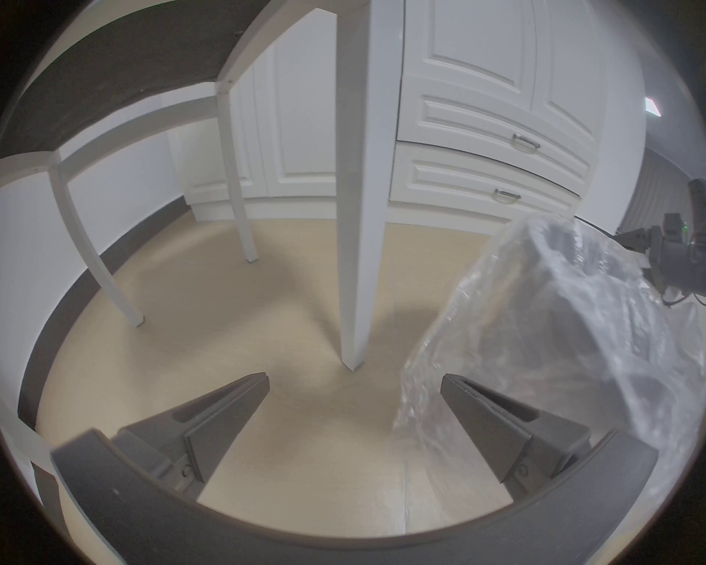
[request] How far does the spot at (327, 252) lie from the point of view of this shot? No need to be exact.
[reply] Around 49 centimeters
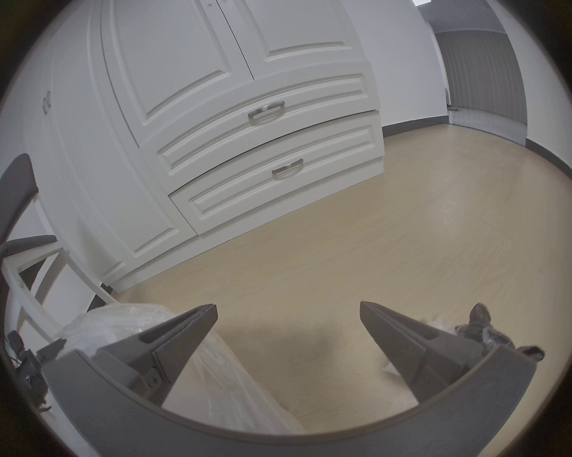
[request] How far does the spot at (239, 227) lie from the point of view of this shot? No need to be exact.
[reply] Around 58 centimeters
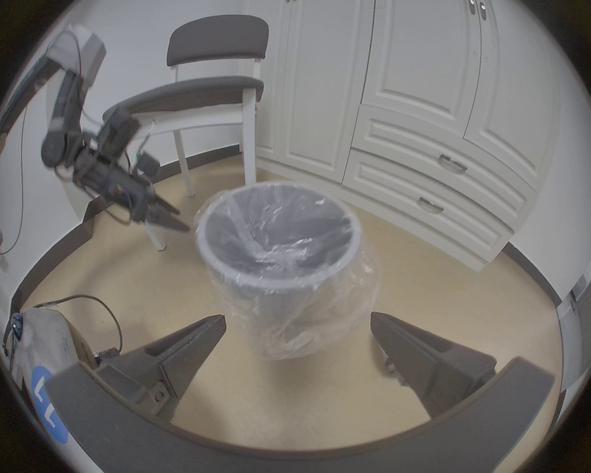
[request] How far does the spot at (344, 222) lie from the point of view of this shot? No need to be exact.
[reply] Around 24 centimeters
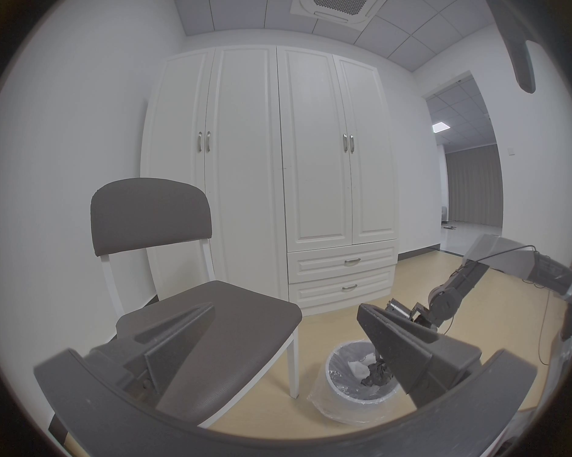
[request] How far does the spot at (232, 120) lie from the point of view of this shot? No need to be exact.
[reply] Around 70 centimeters
